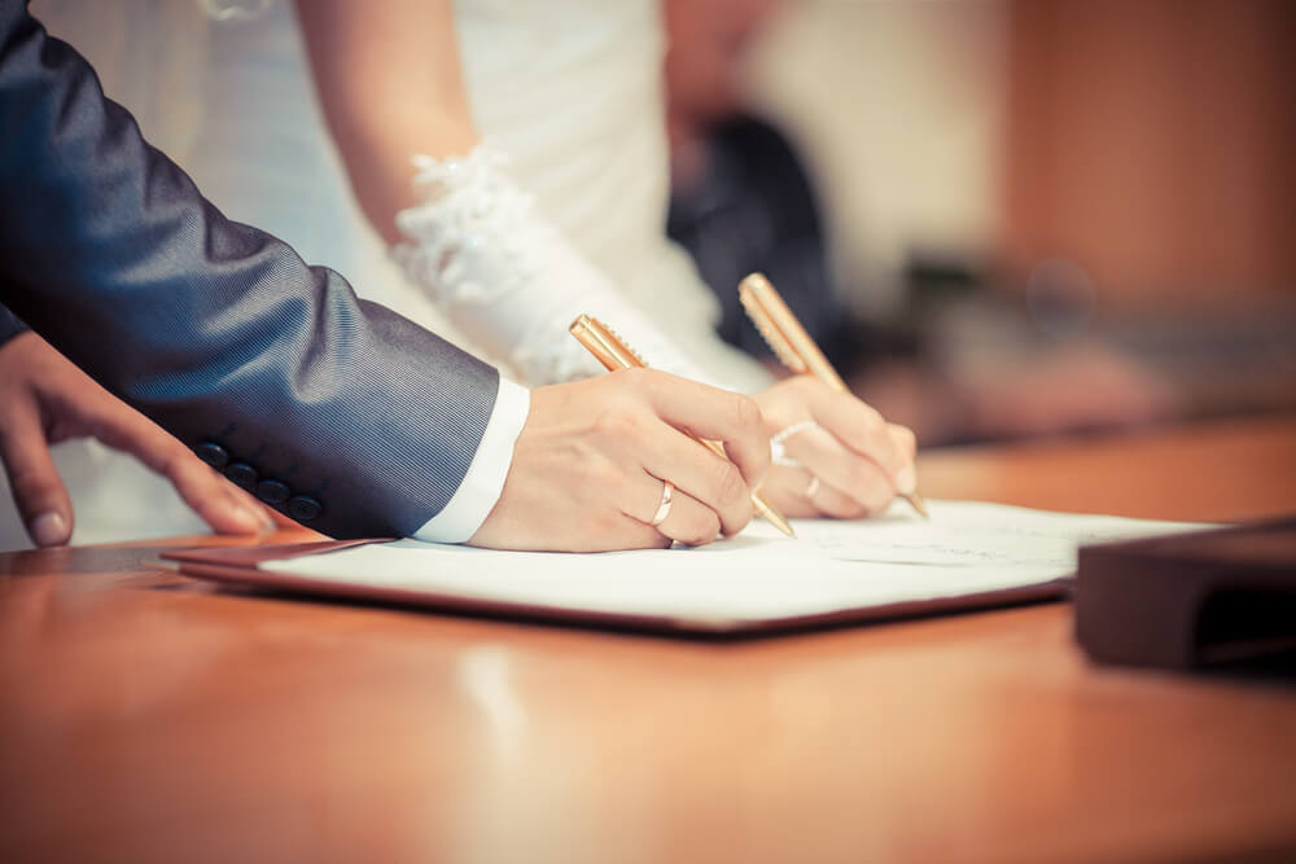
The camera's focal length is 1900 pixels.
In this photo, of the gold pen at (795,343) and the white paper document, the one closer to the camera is the white paper document.
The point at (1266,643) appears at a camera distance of 0.466 m.
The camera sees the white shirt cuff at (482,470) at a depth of 0.591 m.
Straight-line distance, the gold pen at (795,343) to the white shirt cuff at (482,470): 0.180 m.
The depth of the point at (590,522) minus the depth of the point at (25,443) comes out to -0.156 m.
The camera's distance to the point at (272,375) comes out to 0.573 m.
